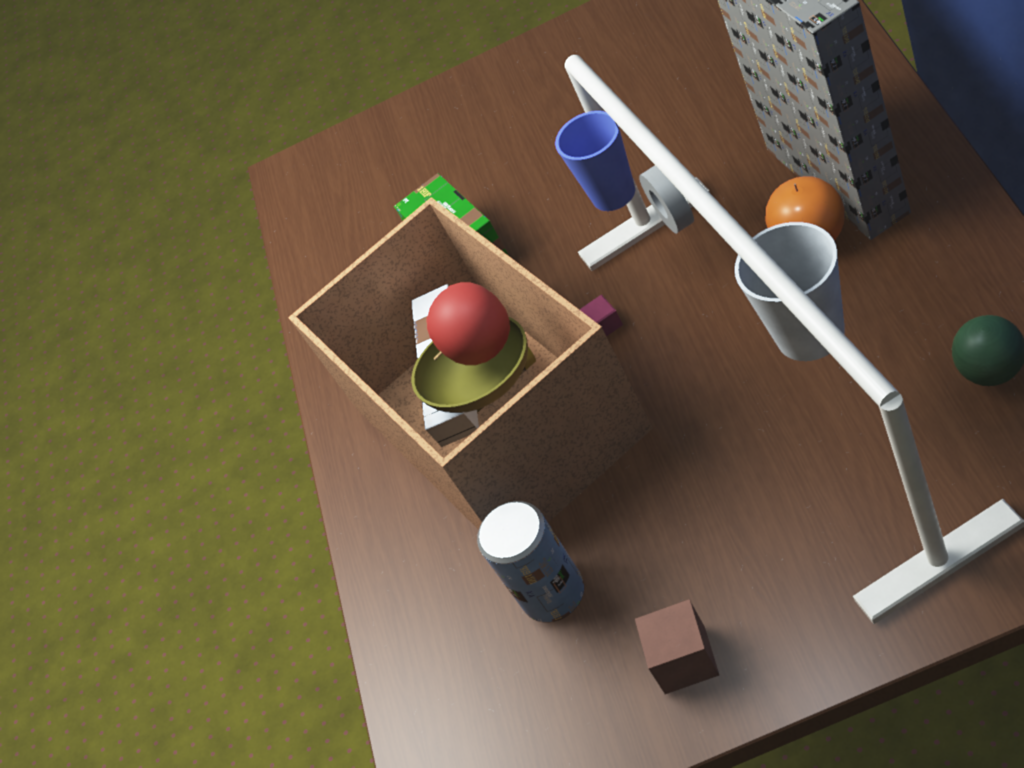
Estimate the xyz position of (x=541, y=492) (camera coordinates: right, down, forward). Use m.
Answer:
(0.029, 0.107, 1.521)

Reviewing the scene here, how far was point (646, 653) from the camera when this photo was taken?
1.361 m

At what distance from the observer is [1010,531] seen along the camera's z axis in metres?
1.353

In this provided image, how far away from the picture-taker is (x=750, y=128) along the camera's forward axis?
178.2 cm

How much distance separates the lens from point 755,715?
1.346 m

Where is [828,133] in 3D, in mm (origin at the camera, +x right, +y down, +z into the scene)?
(315, -249, 1532)

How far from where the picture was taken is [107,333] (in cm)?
298.3

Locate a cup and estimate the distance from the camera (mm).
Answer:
[597,159], 1544 mm

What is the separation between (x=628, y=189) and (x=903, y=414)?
504 mm

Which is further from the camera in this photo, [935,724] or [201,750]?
[201,750]

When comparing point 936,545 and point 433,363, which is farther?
point 433,363

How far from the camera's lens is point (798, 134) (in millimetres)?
1618

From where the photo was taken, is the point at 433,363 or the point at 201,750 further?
the point at 201,750

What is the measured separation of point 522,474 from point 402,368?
0.303m

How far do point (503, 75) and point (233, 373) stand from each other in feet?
3.276

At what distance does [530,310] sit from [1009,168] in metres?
0.777

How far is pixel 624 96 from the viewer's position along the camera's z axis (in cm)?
189.5

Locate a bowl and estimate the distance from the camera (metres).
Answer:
(469, 381), 1.556 metres

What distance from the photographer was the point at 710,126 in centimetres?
180.8
